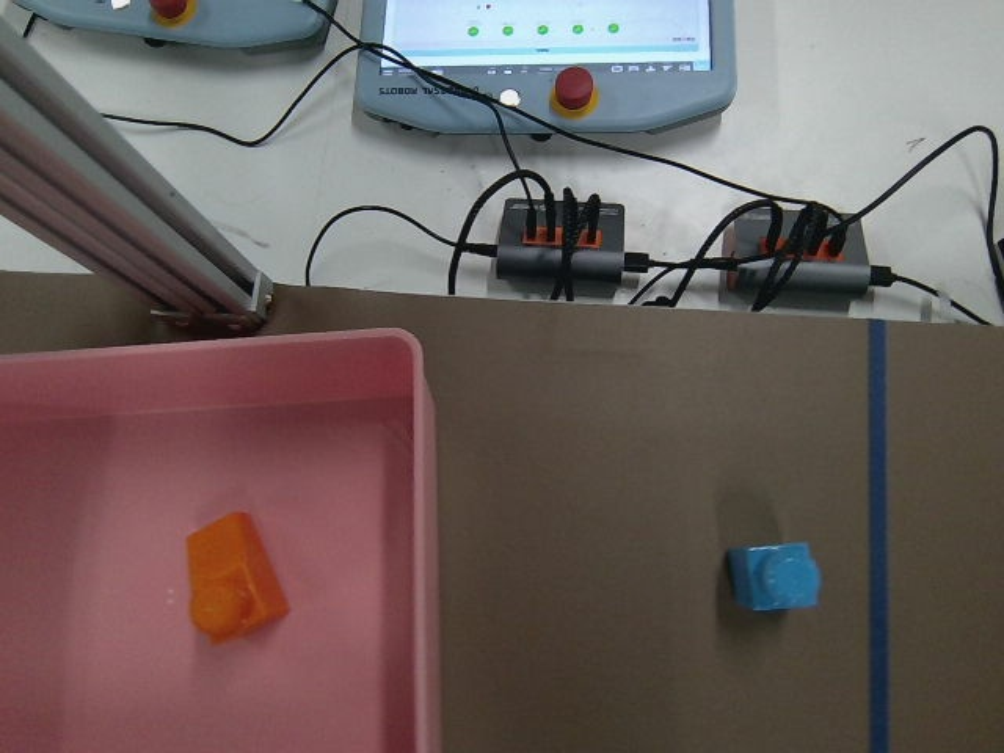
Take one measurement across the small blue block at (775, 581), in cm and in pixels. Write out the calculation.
True size ≈ 3.0 cm
Edge pixels: (772, 546), (778, 609)
Size in the image = √((778 − 772)² + (609 − 546)²) = 63 px
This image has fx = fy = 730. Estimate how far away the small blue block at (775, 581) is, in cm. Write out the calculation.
Depth = focal length × true size ÷ size in the image = 730 × 3.0 ÷ 63 = 34.8 cm
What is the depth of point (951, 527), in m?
0.41
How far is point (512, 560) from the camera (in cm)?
41.3
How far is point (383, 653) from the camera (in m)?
0.40
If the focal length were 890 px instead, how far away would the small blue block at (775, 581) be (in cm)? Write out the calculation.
Depth = focal length × true size ÷ size in the image = 890 × 3.0 ÷ 63 = 42.4 cm
